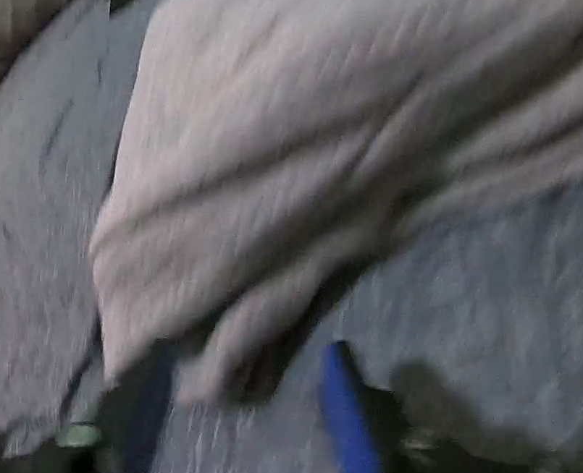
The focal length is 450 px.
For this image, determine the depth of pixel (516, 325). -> Approximately 0.128 m.
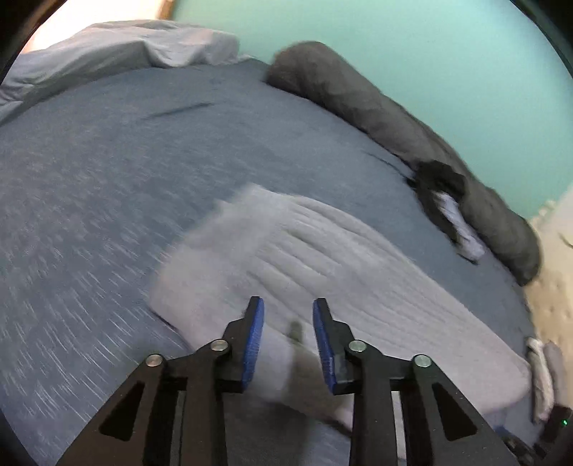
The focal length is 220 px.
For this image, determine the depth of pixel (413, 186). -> Approximately 0.570 m.
